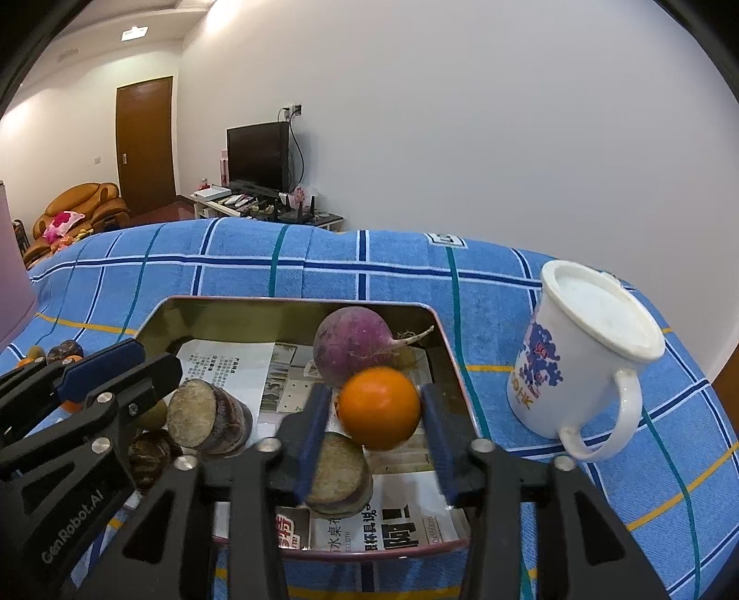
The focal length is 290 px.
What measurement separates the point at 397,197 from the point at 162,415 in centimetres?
126.4

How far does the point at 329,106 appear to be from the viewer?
1.182 metres

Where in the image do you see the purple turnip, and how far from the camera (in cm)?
[354, 346], 15.7 cm

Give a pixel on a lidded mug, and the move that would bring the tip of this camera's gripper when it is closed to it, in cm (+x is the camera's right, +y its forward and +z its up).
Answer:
(587, 356), offset (10.8, -1.5, 1.7)

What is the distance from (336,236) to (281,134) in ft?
4.910

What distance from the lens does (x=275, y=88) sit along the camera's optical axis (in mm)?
1320

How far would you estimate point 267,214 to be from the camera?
136.6 cm

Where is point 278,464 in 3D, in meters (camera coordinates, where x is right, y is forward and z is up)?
(-0.027, 0.071, -0.042)

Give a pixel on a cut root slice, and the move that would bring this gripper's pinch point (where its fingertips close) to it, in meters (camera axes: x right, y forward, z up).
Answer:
(340,476), offset (-0.015, -0.027, -0.028)

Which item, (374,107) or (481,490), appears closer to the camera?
(481,490)

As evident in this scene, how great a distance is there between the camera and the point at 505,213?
3.064 ft

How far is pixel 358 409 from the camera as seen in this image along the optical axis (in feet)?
0.318

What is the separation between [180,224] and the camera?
0.792 feet

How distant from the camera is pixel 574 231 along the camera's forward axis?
2.566 ft

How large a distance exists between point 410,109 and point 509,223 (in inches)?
25.05

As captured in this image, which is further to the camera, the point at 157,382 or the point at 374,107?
the point at 374,107

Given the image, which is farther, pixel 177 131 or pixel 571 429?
pixel 177 131

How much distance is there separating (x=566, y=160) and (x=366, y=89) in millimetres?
930

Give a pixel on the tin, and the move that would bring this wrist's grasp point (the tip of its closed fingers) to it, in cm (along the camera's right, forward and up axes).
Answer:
(439, 335), offset (4.0, 4.0, 2.6)

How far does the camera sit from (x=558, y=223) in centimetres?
81.2

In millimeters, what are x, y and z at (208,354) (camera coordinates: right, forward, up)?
(-125, 189, -27)
